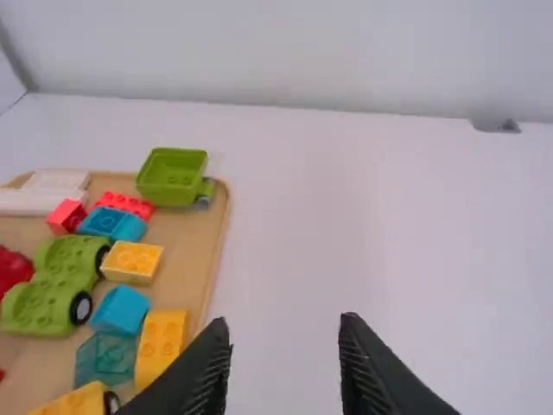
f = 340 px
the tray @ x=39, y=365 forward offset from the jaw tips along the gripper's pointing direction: 0.116 m
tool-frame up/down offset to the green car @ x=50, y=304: down by 0.118 m
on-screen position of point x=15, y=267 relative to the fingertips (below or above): above
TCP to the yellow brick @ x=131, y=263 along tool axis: 0.183 m
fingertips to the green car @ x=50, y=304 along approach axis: 0.142 m
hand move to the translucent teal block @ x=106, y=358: left by 0.138 m / down by 0.144 m / forward by 0.112 m
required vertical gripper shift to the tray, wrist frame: down by 0.156 m
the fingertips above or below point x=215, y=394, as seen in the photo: above
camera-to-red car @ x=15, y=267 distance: 0.297 m
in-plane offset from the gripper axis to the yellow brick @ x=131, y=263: left by 0.139 m / down by 0.105 m
